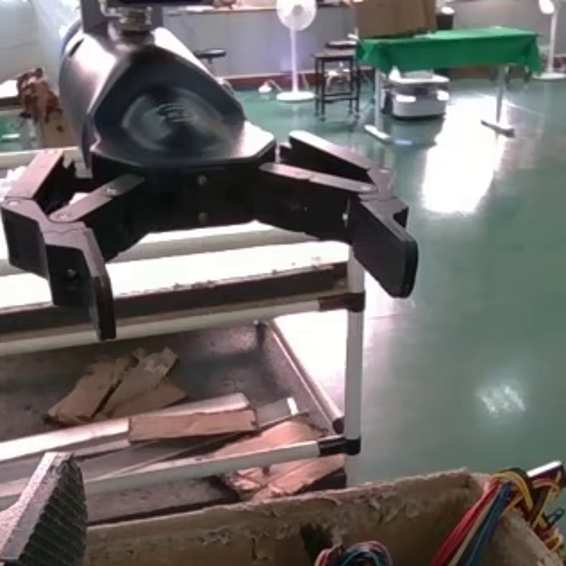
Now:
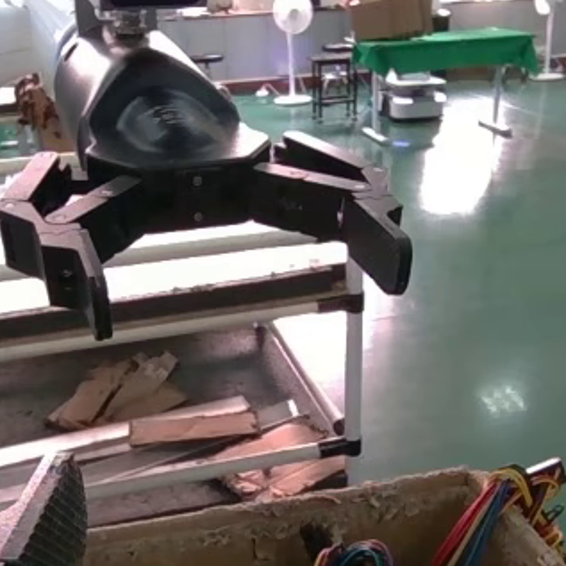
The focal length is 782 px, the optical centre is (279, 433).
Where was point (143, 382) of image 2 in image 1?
[143, 378]
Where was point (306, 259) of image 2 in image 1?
[307, 257]
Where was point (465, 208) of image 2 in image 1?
[466, 207]
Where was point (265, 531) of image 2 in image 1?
[264, 531]
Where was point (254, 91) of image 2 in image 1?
[257, 88]
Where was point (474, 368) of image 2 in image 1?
[473, 368]
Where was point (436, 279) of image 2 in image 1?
[437, 278]
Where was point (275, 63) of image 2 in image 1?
[278, 59]
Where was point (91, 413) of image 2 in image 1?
[91, 408]
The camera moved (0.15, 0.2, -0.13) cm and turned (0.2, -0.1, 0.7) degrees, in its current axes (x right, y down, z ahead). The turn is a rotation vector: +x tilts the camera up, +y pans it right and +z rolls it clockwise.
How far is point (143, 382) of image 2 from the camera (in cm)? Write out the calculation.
Same point in image 1: (143, 378)
Lens distortion: small
With the camera's turn undone = (143, 378) rotated by (-0.2, 0.1, -0.7) degrees = (144, 382)
Parallax in x = 144 − 143 = 1 px, too small to triangulate
Depth by eye ≈ 161.8 cm
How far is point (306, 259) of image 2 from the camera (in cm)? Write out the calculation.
Same point in image 1: (307, 257)
Lens distortion: small
With the camera's turn undone = (307, 257) rotated by (-0.2, 0.1, -0.7) degrees = (306, 260)
Parallax in y = 260 − 259 = 1 px, too small to triangulate
Depth by eye ≈ 117.6 cm
